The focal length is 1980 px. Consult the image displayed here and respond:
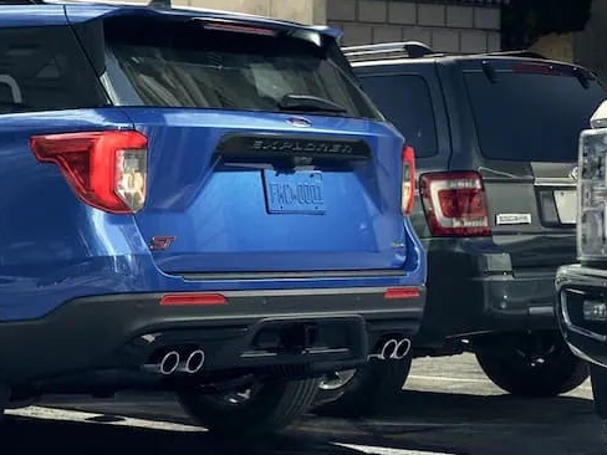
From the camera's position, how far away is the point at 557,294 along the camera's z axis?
7030mm

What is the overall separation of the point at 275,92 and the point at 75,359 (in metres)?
1.38

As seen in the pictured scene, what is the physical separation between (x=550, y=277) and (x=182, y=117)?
2911mm

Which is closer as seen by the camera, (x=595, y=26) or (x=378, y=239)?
(x=378, y=239)

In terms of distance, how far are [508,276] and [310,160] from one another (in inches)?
83.3

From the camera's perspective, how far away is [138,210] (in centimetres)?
681

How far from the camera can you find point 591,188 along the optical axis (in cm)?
684

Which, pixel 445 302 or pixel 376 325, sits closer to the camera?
pixel 376 325

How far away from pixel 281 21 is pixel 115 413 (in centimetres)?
257

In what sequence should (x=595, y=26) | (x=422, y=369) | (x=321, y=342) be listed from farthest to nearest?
(x=595, y=26), (x=422, y=369), (x=321, y=342)

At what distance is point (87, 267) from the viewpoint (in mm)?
6771

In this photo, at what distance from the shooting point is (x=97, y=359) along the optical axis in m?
6.83

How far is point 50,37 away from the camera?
23.8 ft

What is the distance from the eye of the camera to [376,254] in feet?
24.7

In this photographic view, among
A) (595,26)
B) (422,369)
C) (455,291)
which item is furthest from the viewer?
(595,26)

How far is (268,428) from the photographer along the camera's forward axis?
861 cm

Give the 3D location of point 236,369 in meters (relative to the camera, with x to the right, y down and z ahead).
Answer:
(-0.24, 0.52, 7.18)

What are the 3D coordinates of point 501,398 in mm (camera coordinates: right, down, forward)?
(1061, 915, 10649)

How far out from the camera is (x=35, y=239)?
6.90m

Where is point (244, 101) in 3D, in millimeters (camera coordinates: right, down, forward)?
(-221, -472, 7377)

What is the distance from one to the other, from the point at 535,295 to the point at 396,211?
1.73m

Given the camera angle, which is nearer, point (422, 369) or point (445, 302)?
point (445, 302)

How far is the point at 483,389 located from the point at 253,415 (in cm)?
277
